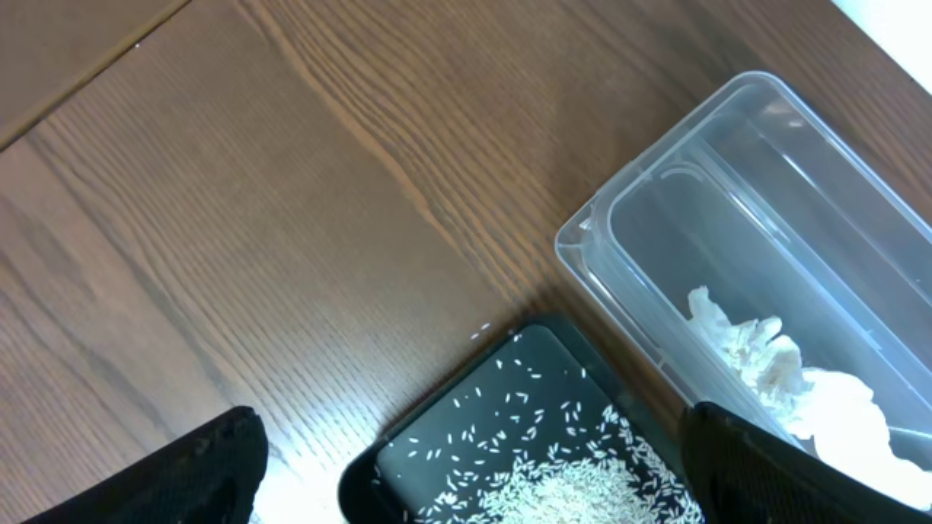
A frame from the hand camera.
the white tissue near x=817, y=399 lateral offset from jaws: 22.2 cm to the right.
jaw tips to the white tissue near x=817, y=399 forward along the gripper's axis: 15.9 cm.
